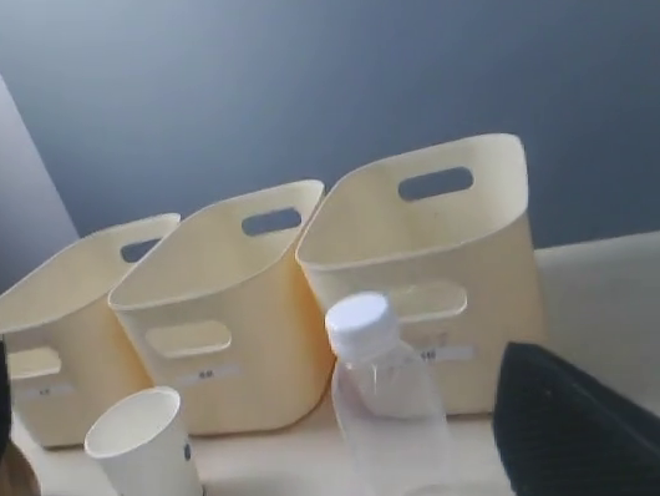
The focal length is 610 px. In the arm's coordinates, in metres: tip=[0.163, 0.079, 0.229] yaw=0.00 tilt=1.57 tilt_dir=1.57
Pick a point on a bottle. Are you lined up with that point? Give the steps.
Bottle: at (392, 431)
Going straight down, the gripper lands: below the picture
Error right in the picture ≈ 0.012 m
Error up in the picture ≈ 0.185 m
Picture right, in the arm's axes = (cos(yaw), sin(yaw)) = (cos(0.00), sin(0.00)) = (1.000, 0.000)
Picture up, in the arm's axes = (-sin(yaw), cos(yaw)) = (0.000, 1.000)
Move = error right × picture right + error up × picture up = 0.012 × (1.000, 0.000) + 0.185 × (0.000, 1.000) = (0.012, 0.185) m
Target = tip + move = (0.163, 0.079) + (0.012, 0.185) = (0.175, 0.264) m
Length of the move = √(0.012² + 0.185²) = 0.185 m
Lined up (within 0.02 m)? 0.185 ≥ 0.02, so no
